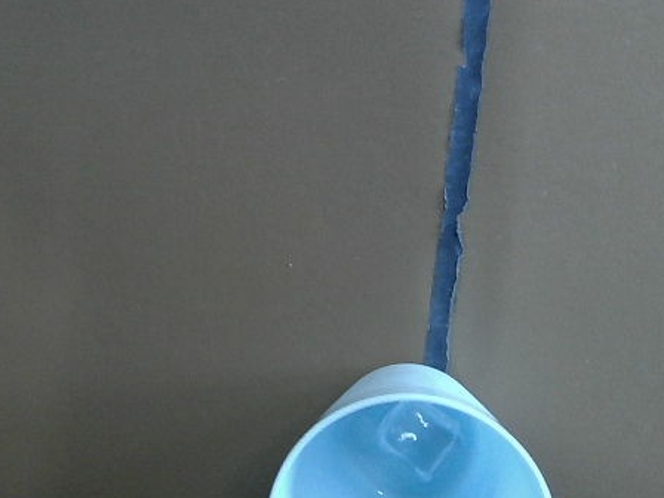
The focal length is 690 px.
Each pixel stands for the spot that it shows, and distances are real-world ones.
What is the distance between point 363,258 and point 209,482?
0.11 m

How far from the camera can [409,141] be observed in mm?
256

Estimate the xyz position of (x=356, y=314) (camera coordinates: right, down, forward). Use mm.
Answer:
(9, 25, 262)

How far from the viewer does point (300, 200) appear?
0.26m

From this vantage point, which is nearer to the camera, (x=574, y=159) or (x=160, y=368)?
(x=574, y=159)

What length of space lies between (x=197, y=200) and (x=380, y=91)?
0.267ft

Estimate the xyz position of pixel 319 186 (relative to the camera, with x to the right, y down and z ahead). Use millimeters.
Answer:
(-5, -24, 261)

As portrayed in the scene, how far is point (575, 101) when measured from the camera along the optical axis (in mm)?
249

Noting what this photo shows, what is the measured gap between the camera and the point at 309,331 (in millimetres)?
264

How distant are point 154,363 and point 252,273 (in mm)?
54

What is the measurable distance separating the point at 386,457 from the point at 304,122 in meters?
0.13

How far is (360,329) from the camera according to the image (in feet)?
0.86

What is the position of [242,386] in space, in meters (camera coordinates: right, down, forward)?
(-0.035, 0.054, 0.268)

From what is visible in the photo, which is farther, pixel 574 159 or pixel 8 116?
pixel 8 116

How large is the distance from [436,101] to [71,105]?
14.1 cm

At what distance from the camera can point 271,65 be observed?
0.26 metres

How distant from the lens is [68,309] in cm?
27.3

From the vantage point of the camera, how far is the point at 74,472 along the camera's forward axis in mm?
277

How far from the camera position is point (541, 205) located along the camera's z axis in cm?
25.3

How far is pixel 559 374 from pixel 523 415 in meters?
0.02
